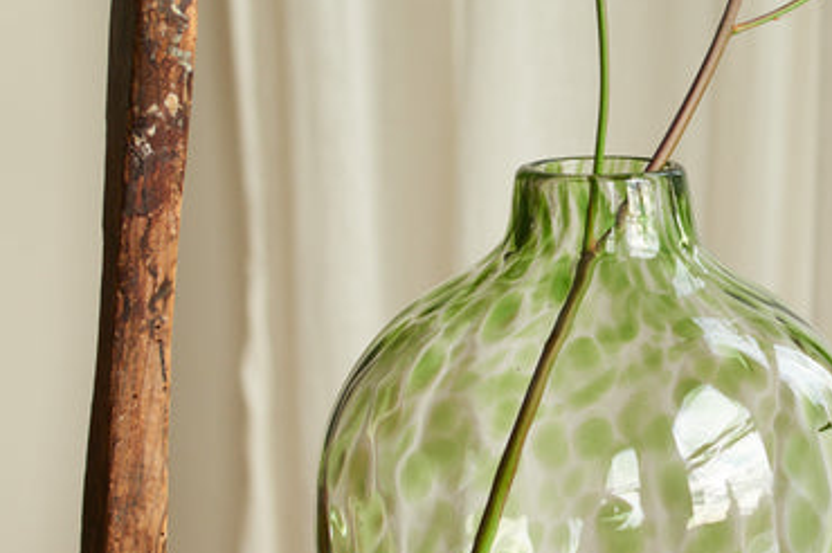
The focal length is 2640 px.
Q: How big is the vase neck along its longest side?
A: 68 millimeters.
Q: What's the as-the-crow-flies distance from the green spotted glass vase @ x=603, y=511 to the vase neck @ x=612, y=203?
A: 124 millimeters.
